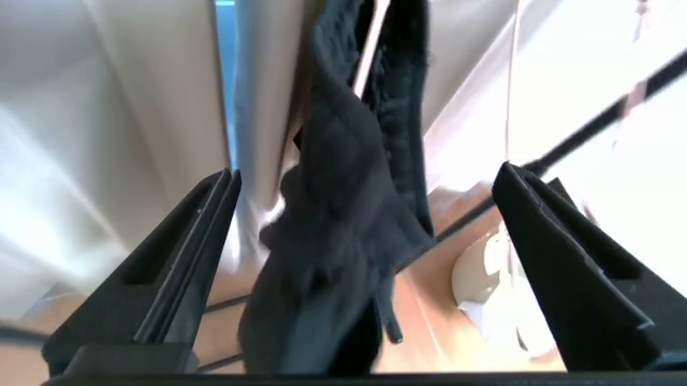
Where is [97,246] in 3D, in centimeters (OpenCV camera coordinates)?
(-55.3, 11.9, 80.3)

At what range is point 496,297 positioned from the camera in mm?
941

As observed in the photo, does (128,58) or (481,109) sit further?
(481,109)

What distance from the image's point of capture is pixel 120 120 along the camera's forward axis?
529mm

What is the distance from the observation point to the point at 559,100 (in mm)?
917

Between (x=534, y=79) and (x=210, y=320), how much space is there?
1116 mm

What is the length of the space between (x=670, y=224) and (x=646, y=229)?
0.266ft

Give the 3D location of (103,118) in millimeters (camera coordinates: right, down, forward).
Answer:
(-344, -112, 512)

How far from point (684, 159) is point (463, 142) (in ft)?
2.68

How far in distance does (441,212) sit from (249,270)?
0.80 m

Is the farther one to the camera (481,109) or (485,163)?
(485,163)

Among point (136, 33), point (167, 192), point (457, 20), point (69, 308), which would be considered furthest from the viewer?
point (69, 308)

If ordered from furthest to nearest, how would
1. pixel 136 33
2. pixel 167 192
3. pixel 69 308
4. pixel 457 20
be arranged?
1. pixel 69 308
2. pixel 167 192
3. pixel 457 20
4. pixel 136 33

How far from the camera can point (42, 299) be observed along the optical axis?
1002 mm

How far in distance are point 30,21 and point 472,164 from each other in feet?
3.55

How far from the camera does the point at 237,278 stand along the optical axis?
3.885 feet

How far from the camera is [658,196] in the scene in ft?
4.09

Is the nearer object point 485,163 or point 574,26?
point 574,26

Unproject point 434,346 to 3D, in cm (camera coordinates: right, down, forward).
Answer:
(32.4, 51.7, 118.3)

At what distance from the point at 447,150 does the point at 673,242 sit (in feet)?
3.15

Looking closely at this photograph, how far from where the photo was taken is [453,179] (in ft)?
3.97

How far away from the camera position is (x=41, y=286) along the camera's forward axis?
929 mm

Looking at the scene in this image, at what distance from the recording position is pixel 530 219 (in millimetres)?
188
